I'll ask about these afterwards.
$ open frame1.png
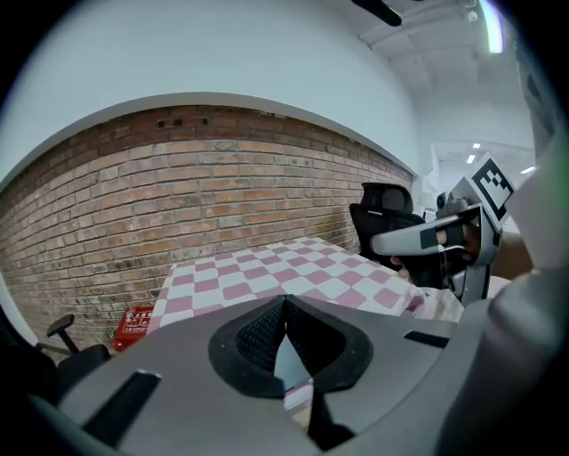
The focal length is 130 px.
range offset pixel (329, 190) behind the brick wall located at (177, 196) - 15 inches.
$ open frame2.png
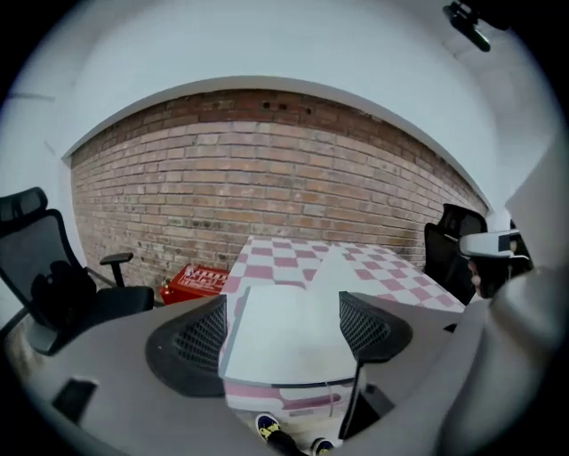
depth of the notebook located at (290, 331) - 9 inches.
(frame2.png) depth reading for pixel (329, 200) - 25 inches.
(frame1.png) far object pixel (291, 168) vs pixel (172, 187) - Pixel (291, 168).
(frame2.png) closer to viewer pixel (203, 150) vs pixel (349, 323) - Pixel (349, 323).
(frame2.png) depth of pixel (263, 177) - 23 inches.
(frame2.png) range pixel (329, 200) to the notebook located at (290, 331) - 22 inches.
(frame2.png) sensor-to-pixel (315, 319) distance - 10 inches.
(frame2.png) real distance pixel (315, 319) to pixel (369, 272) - 12 inches.
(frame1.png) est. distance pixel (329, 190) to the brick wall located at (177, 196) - 34 inches.
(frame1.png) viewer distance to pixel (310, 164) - 29 inches.
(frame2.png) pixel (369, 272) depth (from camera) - 17 inches.
